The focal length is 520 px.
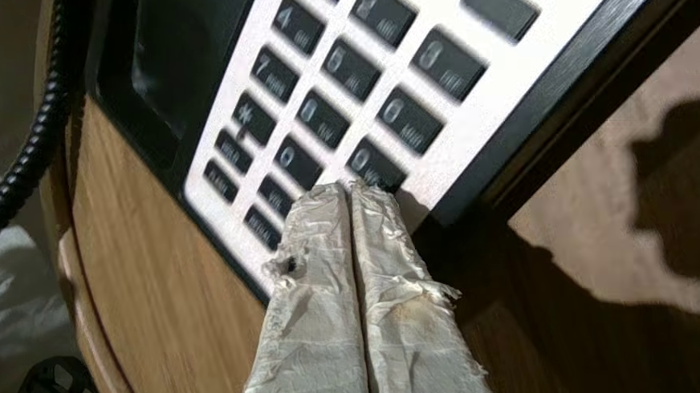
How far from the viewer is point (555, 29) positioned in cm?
10.6

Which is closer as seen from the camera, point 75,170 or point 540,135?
point 540,135

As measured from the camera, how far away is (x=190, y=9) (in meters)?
0.16

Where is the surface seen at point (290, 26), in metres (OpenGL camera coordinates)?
(-0.016, 0.045, -0.140)

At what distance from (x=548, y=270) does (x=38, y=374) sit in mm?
542

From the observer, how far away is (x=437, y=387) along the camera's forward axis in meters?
0.07

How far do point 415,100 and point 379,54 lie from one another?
0.01 m

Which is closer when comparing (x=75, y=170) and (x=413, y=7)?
(x=413, y=7)

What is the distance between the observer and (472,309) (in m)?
0.17

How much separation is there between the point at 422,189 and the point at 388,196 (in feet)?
0.04

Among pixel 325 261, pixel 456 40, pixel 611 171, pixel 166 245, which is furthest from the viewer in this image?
pixel 166 245

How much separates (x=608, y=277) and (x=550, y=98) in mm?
65

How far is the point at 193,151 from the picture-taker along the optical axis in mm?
175

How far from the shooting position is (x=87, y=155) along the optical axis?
10.27 inches

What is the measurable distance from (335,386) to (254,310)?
0.480ft

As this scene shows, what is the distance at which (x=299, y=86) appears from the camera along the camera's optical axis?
0.14 metres

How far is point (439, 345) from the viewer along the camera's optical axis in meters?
0.08

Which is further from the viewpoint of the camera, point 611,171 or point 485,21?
point 611,171

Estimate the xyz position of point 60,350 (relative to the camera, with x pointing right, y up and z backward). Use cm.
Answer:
(-32.6, -17.4, -54.7)

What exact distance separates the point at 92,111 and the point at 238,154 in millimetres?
137

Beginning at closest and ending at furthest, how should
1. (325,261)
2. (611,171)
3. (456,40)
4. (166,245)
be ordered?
1. (325,261)
2. (456,40)
3. (611,171)
4. (166,245)

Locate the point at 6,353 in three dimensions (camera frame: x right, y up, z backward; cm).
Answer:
(-36.5, -16.7, -51.0)

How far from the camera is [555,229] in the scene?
0.501 ft
